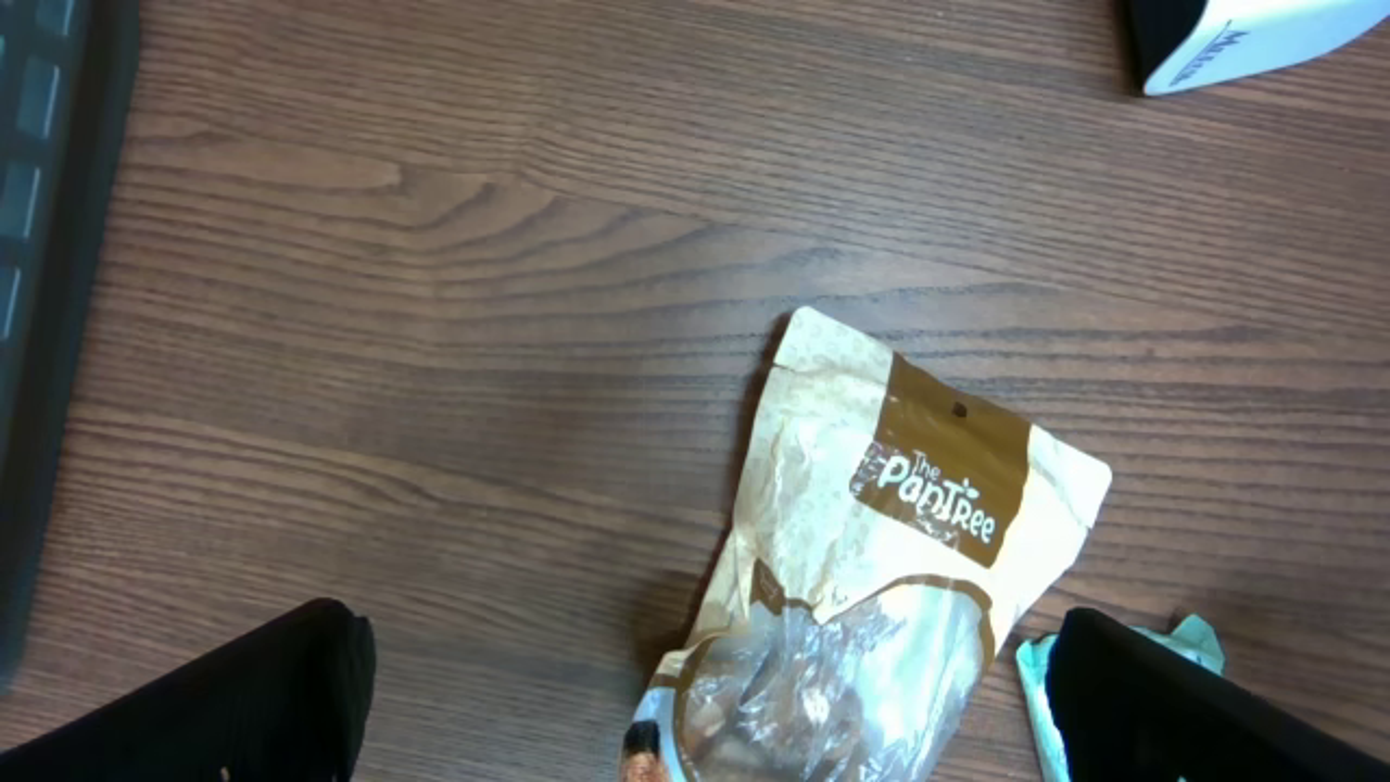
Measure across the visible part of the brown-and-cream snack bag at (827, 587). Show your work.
True size ≈ 11.3 cm
Edges: (724, 547), (993, 653)
Size in pixels = sqrt((993 - 724)^2 + (653 - 547)^2) = 289 px
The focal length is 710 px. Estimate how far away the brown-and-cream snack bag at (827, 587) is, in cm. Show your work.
Depth = focal length * true size / size in pixels = 710 * 11.3 / 289 = 27.8 cm
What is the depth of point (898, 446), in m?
0.260
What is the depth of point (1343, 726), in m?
0.296
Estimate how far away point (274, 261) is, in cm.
29.6
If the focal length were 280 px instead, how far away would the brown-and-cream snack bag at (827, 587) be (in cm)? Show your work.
Depth = focal length * true size / size in pixels = 280 * 11.3 / 289 = 10.9 cm
